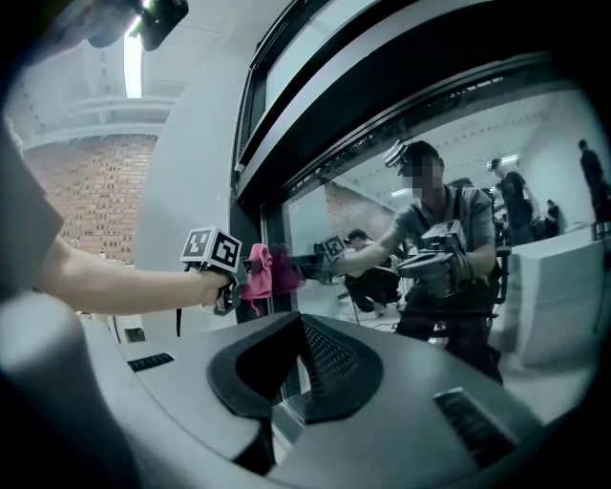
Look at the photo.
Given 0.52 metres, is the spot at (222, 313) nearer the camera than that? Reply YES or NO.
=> YES
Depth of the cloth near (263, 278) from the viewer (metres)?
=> 0.372 metres
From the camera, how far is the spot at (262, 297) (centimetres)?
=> 35.6 centimetres
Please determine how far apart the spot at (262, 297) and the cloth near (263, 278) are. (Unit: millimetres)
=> 50 millimetres
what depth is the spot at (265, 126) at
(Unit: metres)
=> 0.244 metres
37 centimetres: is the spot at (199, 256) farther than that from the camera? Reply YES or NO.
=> NO
